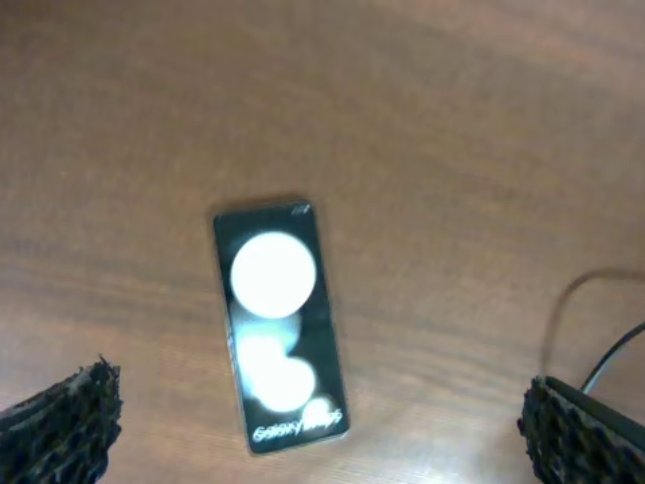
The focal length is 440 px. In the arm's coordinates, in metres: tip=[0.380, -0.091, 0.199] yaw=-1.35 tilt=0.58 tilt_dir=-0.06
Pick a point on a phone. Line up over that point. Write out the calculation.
Phone: pixel (282, 344)
Where the gripper would land: (274, 319)
Offset right in the image: about 0.006 m
Offset up in the image: about -0.017 m
Image right, in the arm's axes = (cos(yaw), sin(yaw)) = (cos(-1.35), sin(-1.35)) = (0.219, -0.976)
Image up, in the arm's axes = (-sin(yaw), cos(yaw)) = (0.976, 0.219)
Move = offset right * image right + offset up * image up = 0.006 * (0.219, -0.976) + (-0.017) * (0.976, 0.219) = (-0.015, -0.010) m
Goal = tip + move = (0.380, -0.091) + (-0.015, -0.010) = (0.365, -0.101) m
Distance to move = sqrt((-0.015)^2 + (-0.010)^2) = 0.018 m
Lined up to begin with (within 0.02 m)? 0.018 < 0.02, so yes
